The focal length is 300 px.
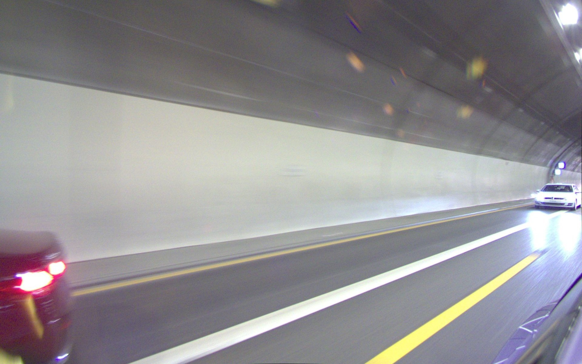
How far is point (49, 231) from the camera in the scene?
5111 mm

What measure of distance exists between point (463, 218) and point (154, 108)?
11631mm

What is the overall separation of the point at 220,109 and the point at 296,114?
2334 mm

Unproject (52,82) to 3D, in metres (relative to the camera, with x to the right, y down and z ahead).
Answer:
(-3.92, -1.54, 5.04)

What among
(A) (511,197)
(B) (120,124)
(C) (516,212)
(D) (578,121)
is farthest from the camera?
(D) (578,121)

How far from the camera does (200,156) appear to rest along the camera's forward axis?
7006mm

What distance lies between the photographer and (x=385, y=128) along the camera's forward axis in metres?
11.3

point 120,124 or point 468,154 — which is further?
point 468,154

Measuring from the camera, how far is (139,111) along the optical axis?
600cm

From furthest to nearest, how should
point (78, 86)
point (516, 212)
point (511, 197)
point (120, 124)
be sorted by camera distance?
point (511, 197)
point (516, 212)
point (120, 124)
point (78, 86)

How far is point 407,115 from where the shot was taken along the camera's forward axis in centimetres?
1177

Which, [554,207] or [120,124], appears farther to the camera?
[554,207]

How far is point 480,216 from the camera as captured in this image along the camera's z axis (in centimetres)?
1268

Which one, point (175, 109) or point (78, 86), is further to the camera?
point (175, 109)

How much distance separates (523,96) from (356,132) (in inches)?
483

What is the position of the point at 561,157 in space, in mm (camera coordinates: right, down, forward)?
(29655, -2141, 32548)

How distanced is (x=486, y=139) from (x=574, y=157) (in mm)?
31391

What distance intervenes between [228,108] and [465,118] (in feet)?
41.4

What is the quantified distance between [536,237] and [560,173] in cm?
3898

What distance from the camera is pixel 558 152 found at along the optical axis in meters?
30.6

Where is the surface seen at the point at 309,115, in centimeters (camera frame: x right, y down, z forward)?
(63, -177, 876)

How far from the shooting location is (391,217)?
1173 cm

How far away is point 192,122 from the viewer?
6714mm
